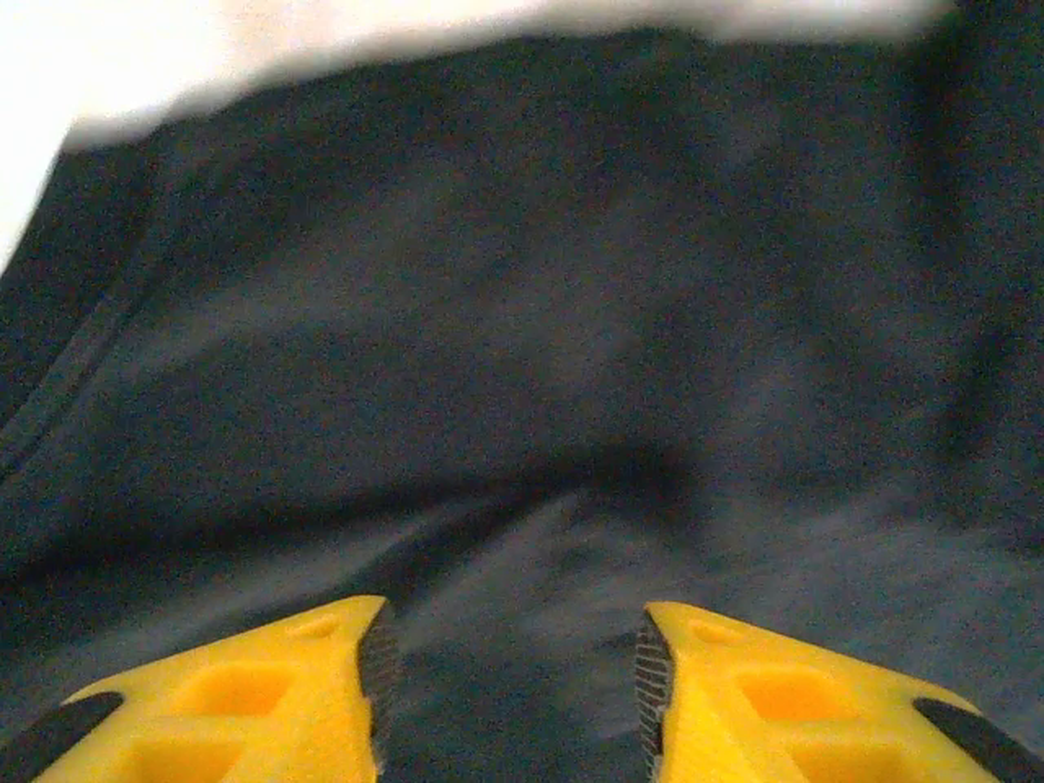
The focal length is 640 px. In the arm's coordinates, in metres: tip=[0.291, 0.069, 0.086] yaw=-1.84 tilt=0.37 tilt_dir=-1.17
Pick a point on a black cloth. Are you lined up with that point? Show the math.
Black cloth: at (539, 327)
Going straight down, the gripper lands at: (430, 466)
Gap right in the picture ≈ 0.029 m
Gap up in the picture ≈ 0.035 m
Picture right, in the arm's axes = (cos(yaw), sin(yaw)) = (cos(-1.84), sin(-1.84)) = (-0.266, -0.964)
Picture up, in the arm's axes = (-sin(yaw), cos(yaw)) = (0.964, -0.266)
Move = gap right × picture right + gap up × picture up = 0.029 × (-0.266, -0.964) + 0.035 × (0.964, -0.266) = (0.026, -0.037) m
Target = tip + move = (0.291, 0.069) + (0.026, -0.037) = (0.317, 0.032) m
Length of the move = √(0.026² + (-0.037)²) = 0.045 m
Lined up (within 0.02 m)? 0.045 ≥ 0.02, so no
